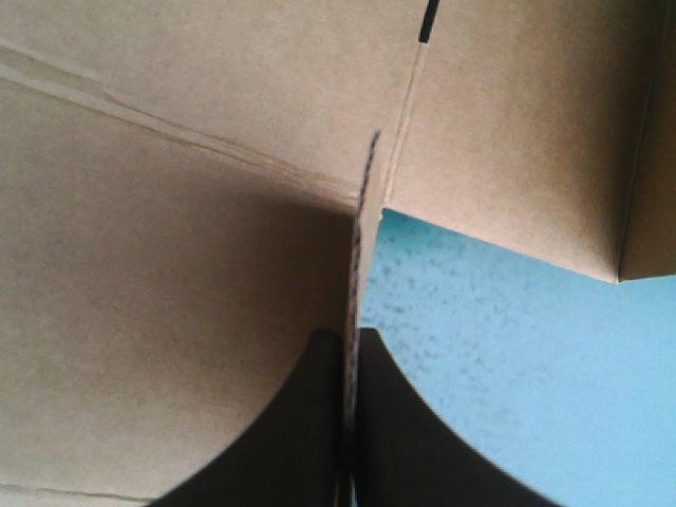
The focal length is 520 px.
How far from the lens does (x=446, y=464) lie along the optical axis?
0.069 metres

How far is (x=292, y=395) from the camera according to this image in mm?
89

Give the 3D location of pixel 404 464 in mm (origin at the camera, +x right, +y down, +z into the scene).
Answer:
(9, 31, 68)

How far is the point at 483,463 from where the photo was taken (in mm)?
70

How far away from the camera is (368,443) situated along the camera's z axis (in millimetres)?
78

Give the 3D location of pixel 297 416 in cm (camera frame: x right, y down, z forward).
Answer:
(-0.6, 2.9, 8.2)

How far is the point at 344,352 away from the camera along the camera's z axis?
4.17 inches

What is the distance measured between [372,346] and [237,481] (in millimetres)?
48

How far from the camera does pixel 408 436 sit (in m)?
0.076

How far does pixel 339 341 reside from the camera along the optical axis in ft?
0.362

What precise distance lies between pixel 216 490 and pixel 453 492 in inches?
1.09

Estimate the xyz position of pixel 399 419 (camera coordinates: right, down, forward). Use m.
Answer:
(0.010, 0.030, 0.081)

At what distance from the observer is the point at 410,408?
85mm

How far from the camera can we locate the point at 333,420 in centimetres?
9.0
